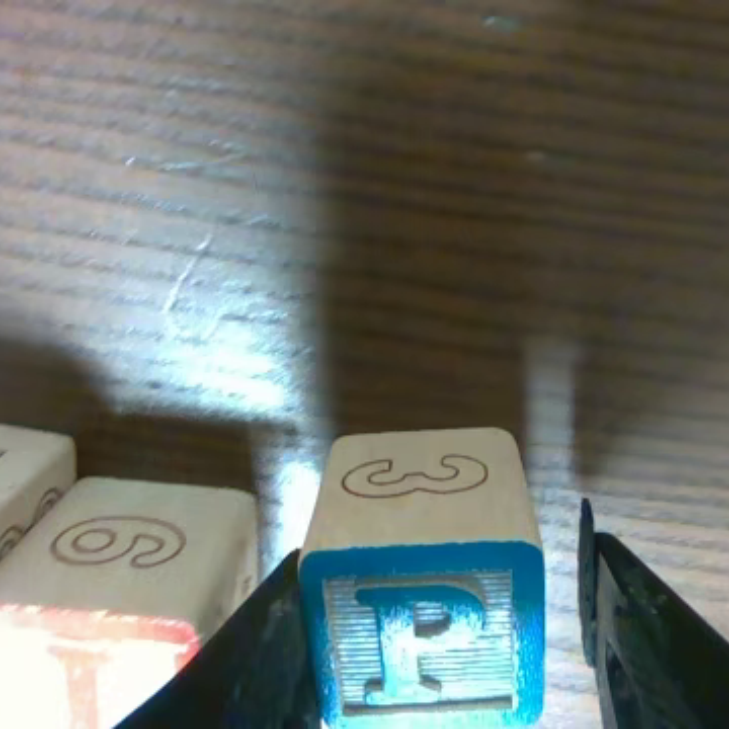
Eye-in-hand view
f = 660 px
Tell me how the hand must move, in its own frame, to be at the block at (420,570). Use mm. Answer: 2 millimeters to the left, 17 millimeters up, 12 millimeters back
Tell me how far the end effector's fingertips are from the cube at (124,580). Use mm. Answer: 42 millimeters
